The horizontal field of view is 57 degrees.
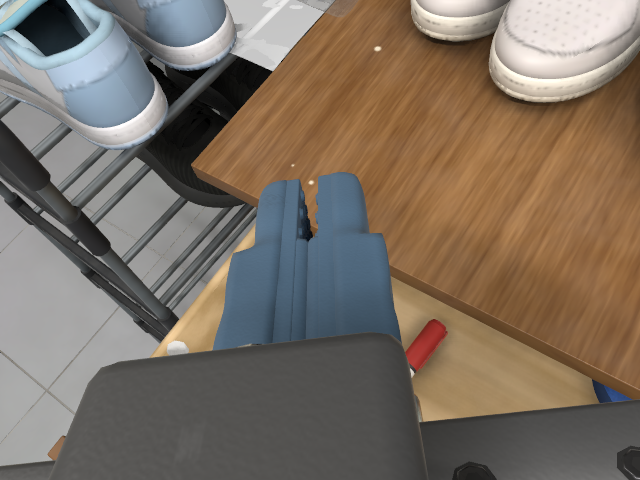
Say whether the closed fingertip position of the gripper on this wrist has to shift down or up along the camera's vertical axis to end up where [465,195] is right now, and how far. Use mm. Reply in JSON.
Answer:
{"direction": "up", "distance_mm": 28}

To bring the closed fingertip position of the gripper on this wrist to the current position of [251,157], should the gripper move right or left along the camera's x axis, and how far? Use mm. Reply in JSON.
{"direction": "left", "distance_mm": 55}

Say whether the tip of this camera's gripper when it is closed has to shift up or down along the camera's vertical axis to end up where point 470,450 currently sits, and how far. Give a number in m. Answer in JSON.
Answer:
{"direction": "down", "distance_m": 0.029}

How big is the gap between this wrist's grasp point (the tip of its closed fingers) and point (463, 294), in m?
0.257

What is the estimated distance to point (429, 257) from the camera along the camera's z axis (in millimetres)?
411

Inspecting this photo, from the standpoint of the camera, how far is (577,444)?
6.7 cm

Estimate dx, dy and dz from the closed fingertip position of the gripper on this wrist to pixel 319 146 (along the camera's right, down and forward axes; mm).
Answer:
(0, -70, 317)

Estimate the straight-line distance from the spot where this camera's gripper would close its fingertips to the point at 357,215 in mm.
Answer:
27

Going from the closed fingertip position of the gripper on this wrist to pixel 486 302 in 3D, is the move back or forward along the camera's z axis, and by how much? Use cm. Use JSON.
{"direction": "forward", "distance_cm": 23.0}

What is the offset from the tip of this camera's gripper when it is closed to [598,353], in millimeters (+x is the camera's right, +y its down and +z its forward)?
(171, 74, 202)

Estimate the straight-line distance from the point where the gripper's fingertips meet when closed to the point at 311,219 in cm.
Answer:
28.3

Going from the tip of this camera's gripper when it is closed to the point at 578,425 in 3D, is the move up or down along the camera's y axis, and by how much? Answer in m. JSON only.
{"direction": "down", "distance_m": 0.027}

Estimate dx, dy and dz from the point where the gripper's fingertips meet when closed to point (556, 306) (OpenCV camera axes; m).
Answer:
(0.153, 0.048, 0.221)

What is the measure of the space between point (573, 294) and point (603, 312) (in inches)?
0.81

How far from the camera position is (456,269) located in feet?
1.322

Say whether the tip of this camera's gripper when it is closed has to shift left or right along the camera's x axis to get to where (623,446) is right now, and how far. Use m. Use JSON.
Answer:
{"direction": "right", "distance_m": 0.034}

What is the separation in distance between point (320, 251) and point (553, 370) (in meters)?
0.432

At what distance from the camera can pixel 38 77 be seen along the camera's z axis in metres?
0.472

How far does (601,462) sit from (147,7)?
51.5cm

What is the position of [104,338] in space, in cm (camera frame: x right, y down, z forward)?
(-50.4, 23.0, 137.9)
